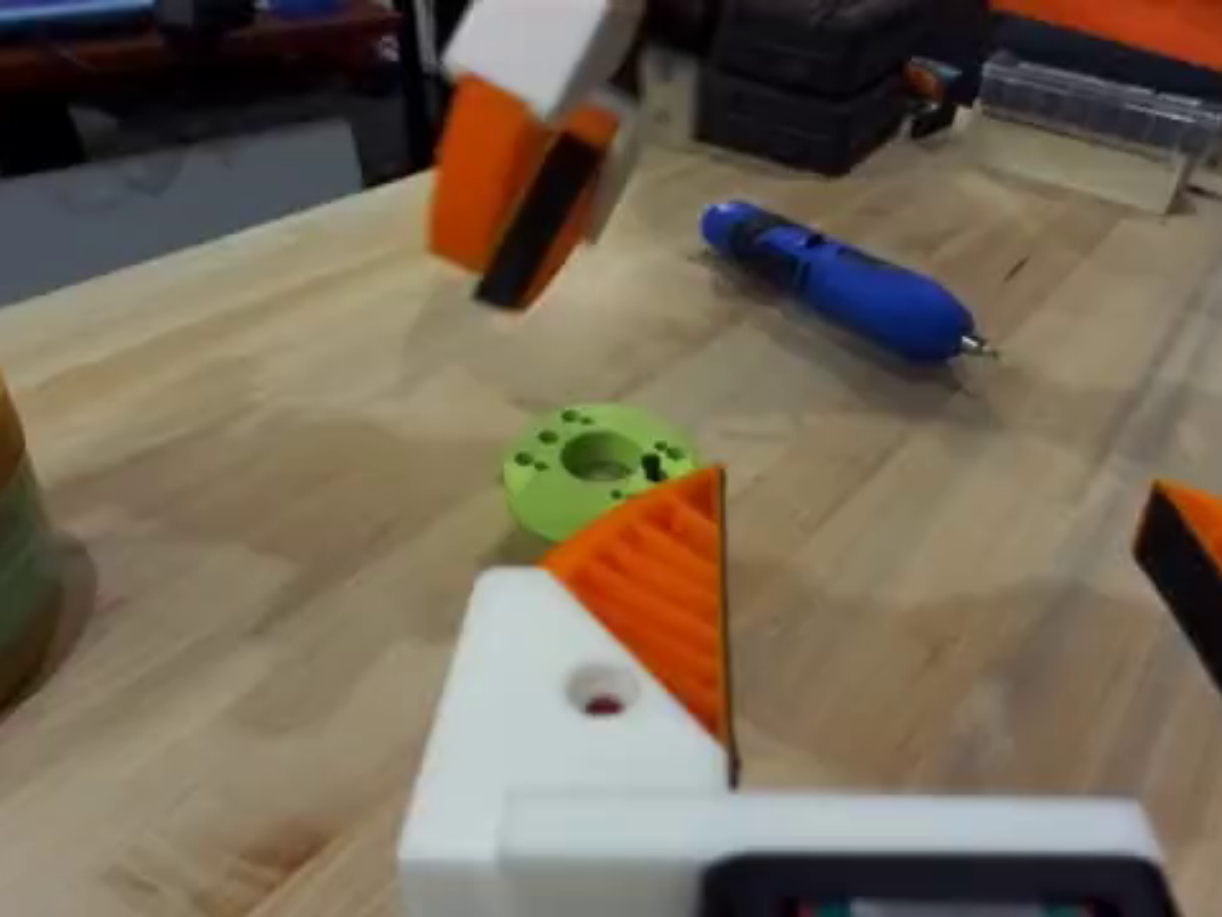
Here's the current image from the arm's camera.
Can you estimate how wide the screwdriver at (843, 276) actually is?
a) 5 centimetres
b) 2 centimetres
c) 9 centimetres

a

